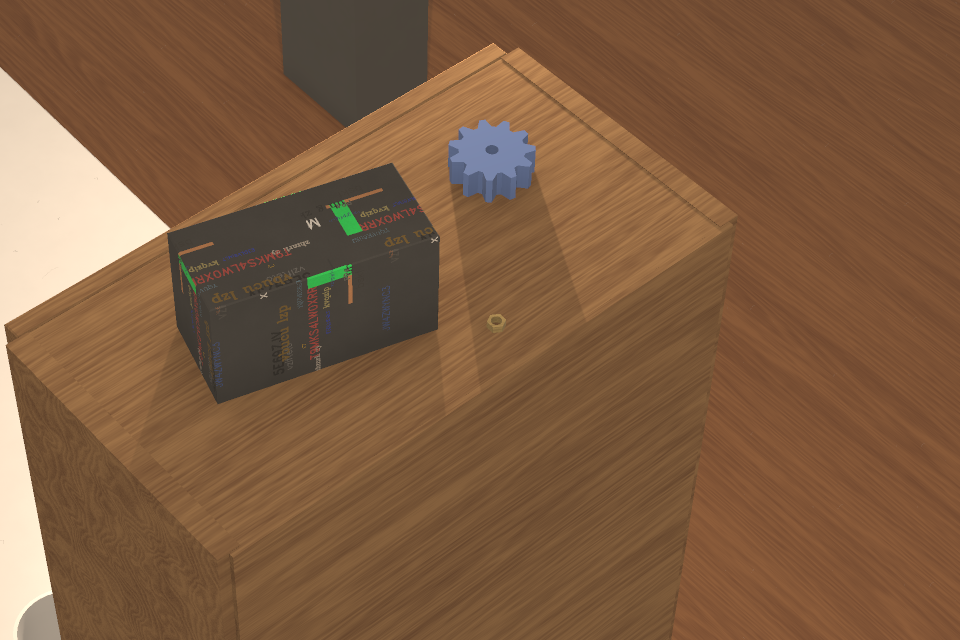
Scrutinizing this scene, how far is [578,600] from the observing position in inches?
61.46

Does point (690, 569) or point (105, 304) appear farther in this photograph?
point (690, 569)

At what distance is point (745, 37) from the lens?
147.95 inches

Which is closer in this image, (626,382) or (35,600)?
(626,382)

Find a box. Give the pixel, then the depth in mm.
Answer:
(305, 281), 1247 mm

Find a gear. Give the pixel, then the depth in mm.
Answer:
(491, 160), 1394 mm

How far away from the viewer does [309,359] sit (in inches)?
50.98

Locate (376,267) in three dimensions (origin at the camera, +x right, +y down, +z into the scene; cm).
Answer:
(-5.6, -2.8, 126.5)

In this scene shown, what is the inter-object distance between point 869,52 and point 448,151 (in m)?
2.444

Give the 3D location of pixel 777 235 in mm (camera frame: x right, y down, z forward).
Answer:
(441, -125, 3466)

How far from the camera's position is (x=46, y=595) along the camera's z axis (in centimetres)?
178.6

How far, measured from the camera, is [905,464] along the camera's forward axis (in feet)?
10.449

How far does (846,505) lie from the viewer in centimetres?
313.5

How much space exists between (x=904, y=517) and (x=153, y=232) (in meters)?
1.329

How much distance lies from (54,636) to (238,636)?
0.591 metres

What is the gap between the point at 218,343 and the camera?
1.251m

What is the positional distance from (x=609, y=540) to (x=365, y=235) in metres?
0.361

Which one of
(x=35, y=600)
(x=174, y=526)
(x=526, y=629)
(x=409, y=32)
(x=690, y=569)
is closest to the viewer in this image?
(x=174, y=526)

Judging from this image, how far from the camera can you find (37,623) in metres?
1.801
